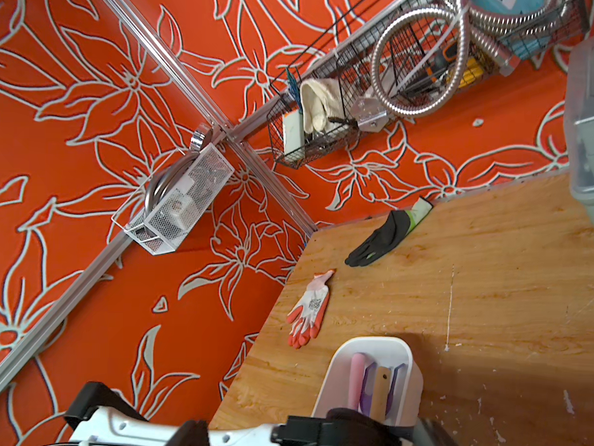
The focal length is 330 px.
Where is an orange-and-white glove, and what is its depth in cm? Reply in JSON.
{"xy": [306, 316], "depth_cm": 83.4}
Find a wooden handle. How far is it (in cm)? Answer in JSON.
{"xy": [384, 375], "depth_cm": 56.6}
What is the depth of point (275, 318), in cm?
94.2
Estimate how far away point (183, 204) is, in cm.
73.1
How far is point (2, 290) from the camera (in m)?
0.620
